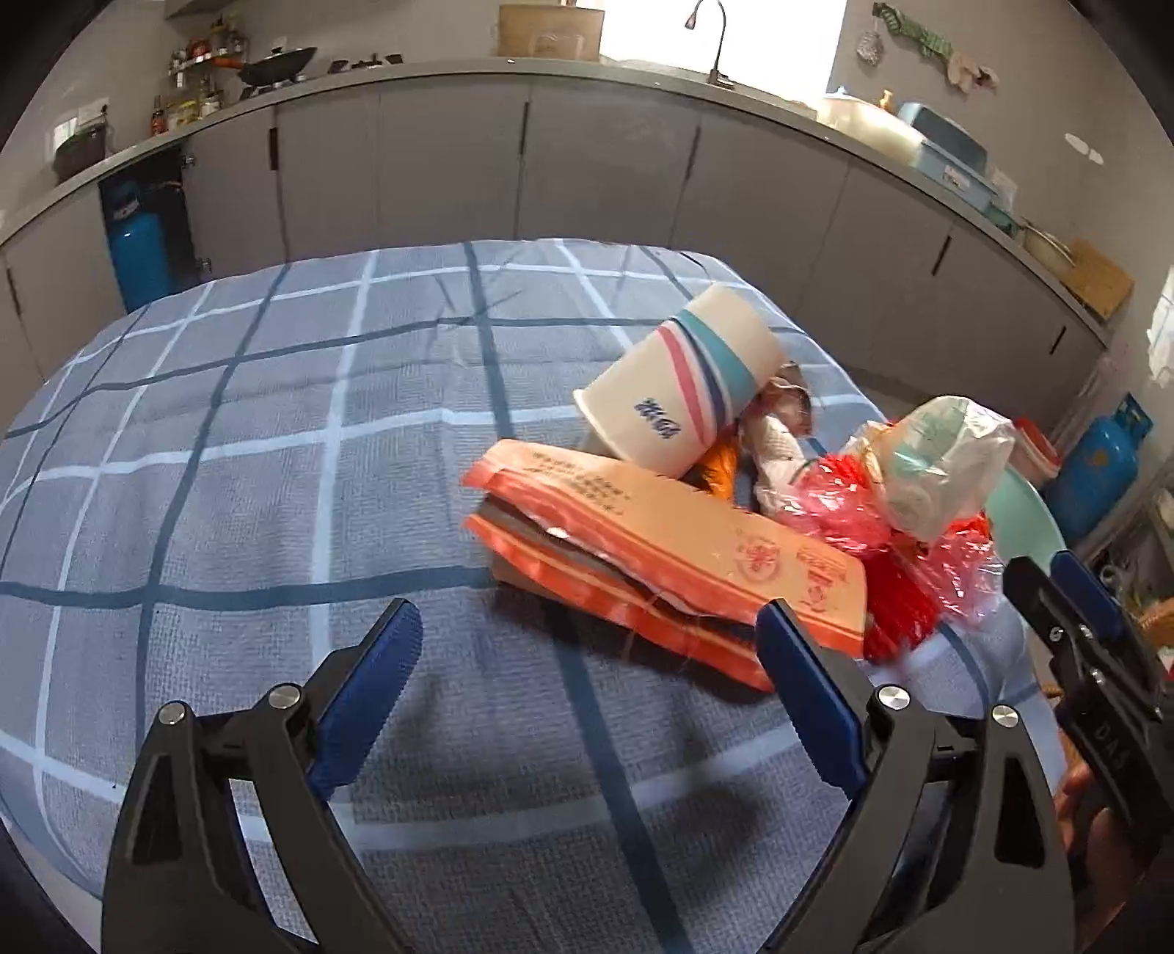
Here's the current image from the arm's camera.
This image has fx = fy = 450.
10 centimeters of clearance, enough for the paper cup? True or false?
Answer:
true
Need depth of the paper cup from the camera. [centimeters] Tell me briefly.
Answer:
About 18.5 centimeters.
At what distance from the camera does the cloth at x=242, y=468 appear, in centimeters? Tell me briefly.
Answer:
It's about 20.5 centimeters away.
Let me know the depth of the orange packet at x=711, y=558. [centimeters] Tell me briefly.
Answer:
Roughly 15.1 centimeters from the viewpoint.
